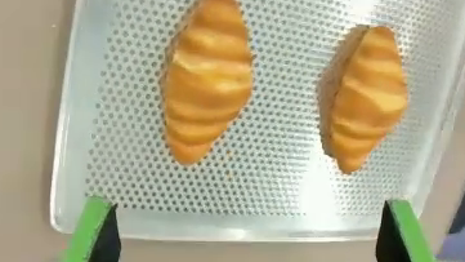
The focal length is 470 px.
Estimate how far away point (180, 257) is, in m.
0.442
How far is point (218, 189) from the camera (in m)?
0.432
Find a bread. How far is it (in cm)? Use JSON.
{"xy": [209, 74], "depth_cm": 35.2}
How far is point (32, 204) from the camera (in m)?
0.378
